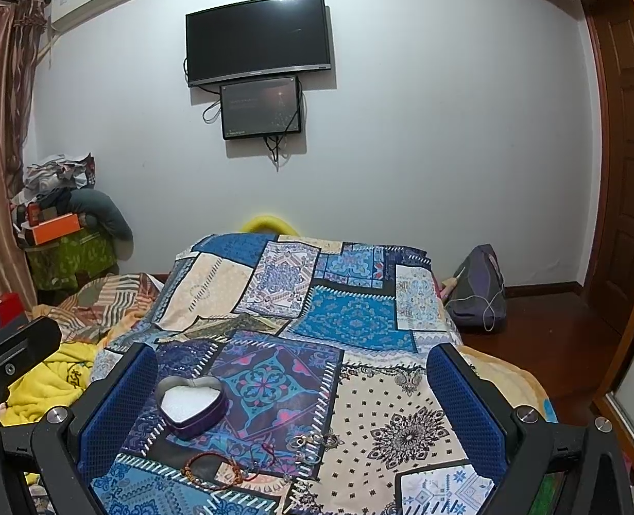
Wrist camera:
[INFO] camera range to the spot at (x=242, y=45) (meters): 1.28
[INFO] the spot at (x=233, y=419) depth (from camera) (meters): 0.38
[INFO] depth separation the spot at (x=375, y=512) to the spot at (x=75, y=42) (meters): 1.02
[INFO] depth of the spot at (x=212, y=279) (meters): 0.83
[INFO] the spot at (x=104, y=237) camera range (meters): 1.62
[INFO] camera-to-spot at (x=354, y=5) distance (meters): 1.24
